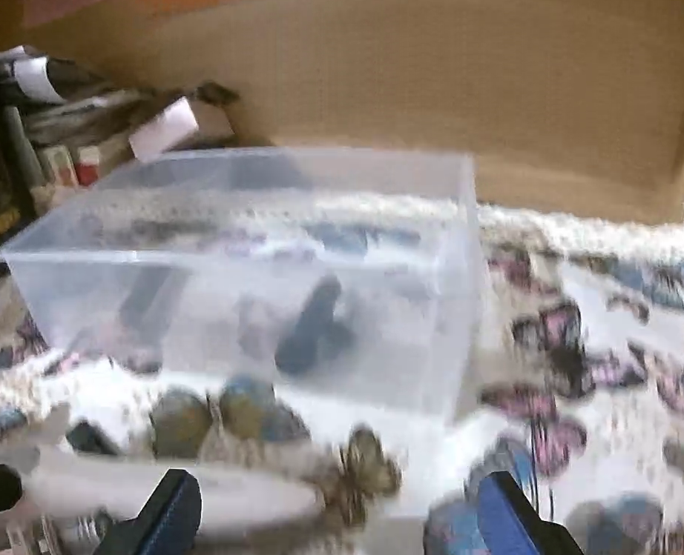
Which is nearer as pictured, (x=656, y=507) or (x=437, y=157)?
(x=656, y=507)

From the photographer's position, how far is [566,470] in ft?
0.543

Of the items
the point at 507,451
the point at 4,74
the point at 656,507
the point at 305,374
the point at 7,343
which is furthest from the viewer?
the point at 4,74

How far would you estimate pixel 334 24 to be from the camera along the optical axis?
367 mm

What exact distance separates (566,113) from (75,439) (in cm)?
43.6

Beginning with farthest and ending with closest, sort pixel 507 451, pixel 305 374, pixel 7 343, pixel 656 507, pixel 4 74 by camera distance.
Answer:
pixel 4 74 → pixel 7 343 → pixel 305 374 → pixel 507 451 → pixel 656 507

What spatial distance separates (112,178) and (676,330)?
410mm

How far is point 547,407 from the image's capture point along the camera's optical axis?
0.647 feet

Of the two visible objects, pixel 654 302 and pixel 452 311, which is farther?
pixel 654 302

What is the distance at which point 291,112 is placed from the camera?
42.1 cm

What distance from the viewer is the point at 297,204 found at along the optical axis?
1.248 feet

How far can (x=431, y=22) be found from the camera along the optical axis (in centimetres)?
34.9

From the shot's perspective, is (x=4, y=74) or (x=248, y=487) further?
(x=4, y=74)

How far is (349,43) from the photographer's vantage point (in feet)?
1.227

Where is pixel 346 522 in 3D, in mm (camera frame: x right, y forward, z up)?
(2, 154, -91)

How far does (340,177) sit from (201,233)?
4.91 inches

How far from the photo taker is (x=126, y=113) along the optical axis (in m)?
0.372

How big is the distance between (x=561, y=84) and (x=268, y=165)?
26.1 cm

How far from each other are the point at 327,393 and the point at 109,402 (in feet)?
0.374

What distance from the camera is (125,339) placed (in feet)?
0.739

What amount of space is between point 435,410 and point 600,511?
86mm

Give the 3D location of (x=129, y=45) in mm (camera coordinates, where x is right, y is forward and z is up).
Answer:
(-218, 404, 257)

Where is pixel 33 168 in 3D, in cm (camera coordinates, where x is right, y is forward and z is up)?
(-28.4, 35.3, 11.7)
